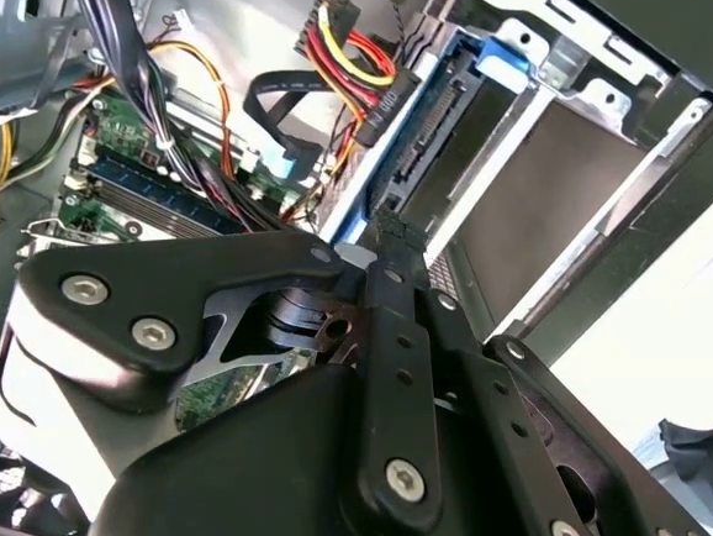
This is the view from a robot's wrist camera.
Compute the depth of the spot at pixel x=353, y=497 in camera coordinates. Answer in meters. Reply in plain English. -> The spot at pixel x=353, y=497 appears at a camera distance of 0.06 meters.
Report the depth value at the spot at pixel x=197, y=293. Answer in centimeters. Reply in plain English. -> Seen from the camera, the spot at pixel x=197, y=293 lies at a depth of 8 centimeters.
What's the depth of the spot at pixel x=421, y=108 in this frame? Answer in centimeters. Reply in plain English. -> The spot at pixel x=421, y=108 is at a depth of 18 centimeters.
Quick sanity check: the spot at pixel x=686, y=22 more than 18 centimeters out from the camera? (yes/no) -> No
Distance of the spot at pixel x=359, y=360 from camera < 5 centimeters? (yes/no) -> No
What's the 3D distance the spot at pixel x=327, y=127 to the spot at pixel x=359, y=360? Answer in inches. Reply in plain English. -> The Euclidean distance from the spot at pixel x=327, y=127 to the spot at pixel x=359, y=360 measures 10 inches.
